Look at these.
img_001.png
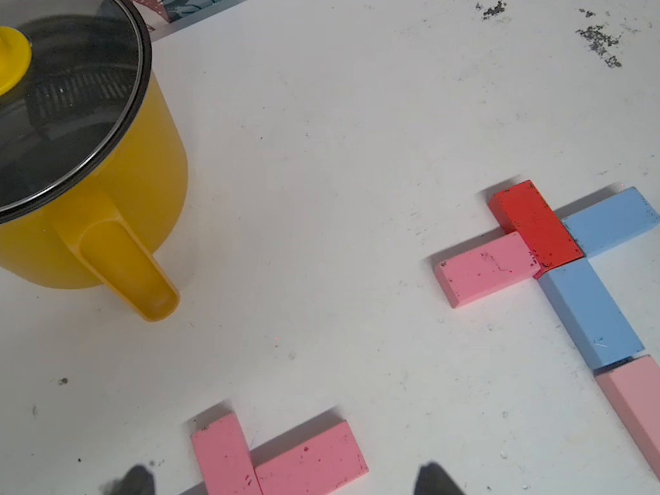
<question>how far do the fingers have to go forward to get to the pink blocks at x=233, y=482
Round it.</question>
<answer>Approx. 4in</answer>
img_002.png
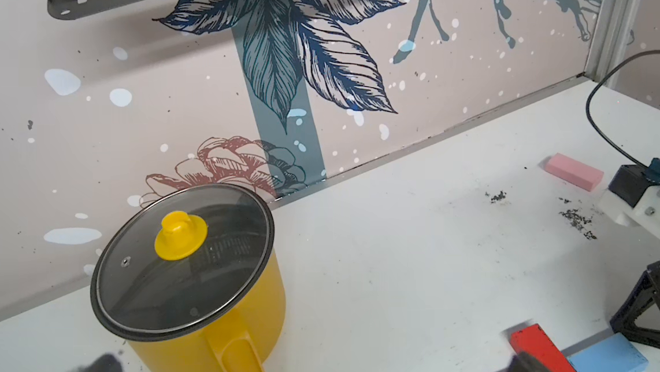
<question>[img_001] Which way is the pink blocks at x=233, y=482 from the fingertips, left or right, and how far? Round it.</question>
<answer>Left by 1in</answer>
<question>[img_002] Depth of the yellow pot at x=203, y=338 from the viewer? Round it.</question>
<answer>Approx. 12in</answer>
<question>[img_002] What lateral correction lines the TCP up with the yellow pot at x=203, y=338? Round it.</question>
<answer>Left by 3in</answer>
